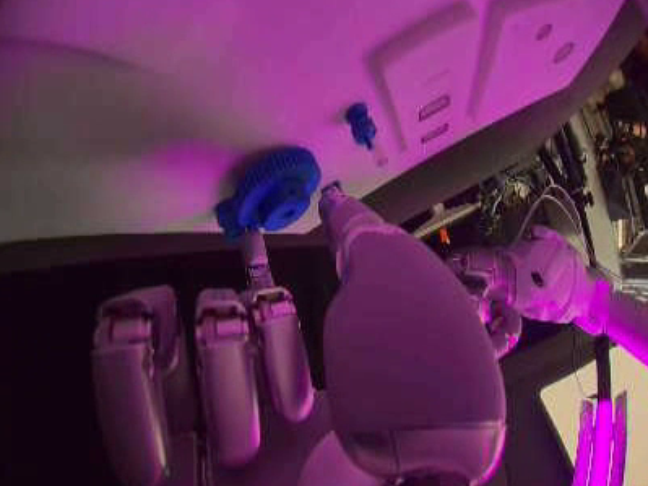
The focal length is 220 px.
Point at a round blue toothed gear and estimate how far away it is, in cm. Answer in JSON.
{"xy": [270, 186], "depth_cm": 12.6}
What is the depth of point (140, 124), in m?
0.063
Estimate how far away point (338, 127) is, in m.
0.123
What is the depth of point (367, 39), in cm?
7.0
